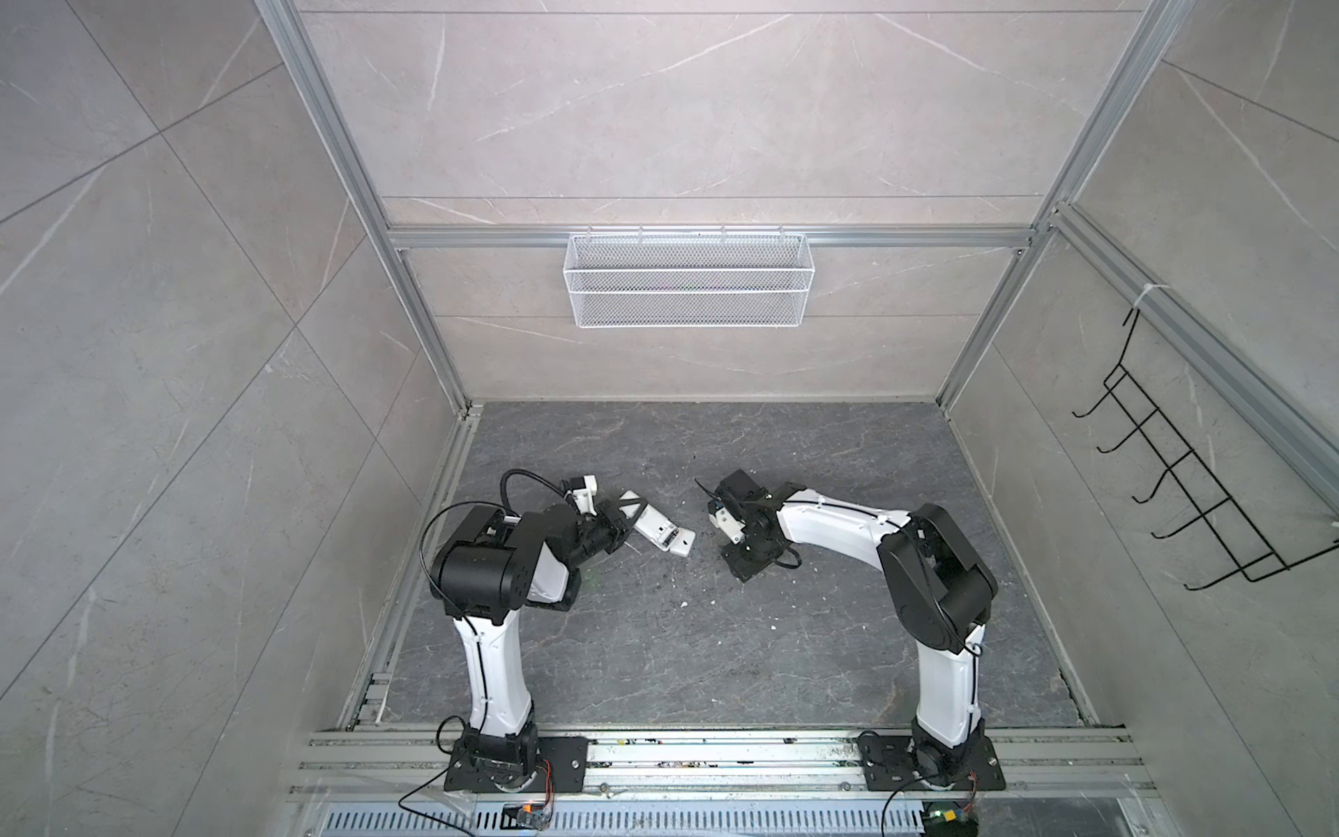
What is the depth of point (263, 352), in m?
0.697
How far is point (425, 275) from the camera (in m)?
1.008
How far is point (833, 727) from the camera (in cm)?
79.7
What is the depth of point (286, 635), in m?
0.726
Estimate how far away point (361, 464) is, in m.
0.896
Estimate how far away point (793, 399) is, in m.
1.250
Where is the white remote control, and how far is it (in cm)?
(653, 524), 94.1 cm
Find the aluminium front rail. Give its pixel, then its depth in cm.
(624, 763), 76.6 cm
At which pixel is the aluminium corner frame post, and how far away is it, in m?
(1100, 114), 0.785 m
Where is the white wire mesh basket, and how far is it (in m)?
(609, 287), 0.900 m
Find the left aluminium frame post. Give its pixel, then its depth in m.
(295, 40), 0.701 m
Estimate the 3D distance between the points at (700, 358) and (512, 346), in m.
0.425
